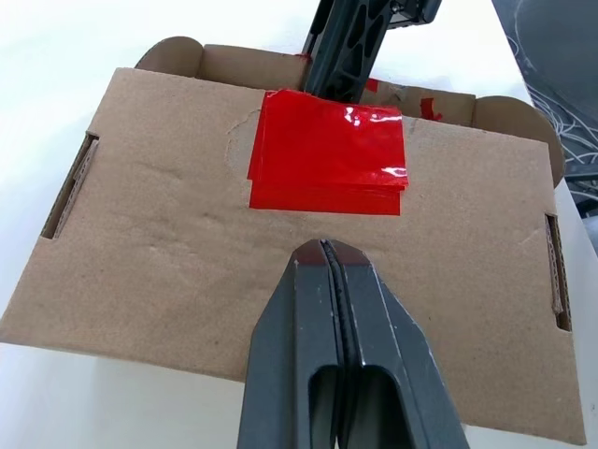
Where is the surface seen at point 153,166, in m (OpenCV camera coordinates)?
(-0.044, -0.018, 0.111)

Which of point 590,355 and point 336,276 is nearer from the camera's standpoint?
point 336,276

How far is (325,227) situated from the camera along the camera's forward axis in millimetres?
107

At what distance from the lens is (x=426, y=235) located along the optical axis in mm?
107

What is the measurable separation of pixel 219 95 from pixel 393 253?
79mm

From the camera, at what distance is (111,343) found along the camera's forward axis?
3.54 inches

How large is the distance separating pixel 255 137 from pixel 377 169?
0.131 feet

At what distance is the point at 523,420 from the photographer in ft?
0.292

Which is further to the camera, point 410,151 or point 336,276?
point 410,151

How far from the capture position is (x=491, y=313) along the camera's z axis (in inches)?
3.83

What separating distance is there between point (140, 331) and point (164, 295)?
1.0cm

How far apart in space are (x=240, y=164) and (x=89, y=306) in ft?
0.186

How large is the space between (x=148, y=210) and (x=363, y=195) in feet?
0.206

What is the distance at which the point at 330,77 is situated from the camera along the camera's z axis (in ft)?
0.412

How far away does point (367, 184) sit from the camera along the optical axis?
11.2cm

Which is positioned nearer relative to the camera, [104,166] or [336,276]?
[336,276]

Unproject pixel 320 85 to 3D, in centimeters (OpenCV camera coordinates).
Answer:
(0.7, -4.9, 12.7)

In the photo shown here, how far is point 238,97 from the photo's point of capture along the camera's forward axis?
12.7 cm

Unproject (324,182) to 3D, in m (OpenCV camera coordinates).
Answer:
(0.008, -0.013, 0.111)

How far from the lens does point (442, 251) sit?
10.4 centimetres
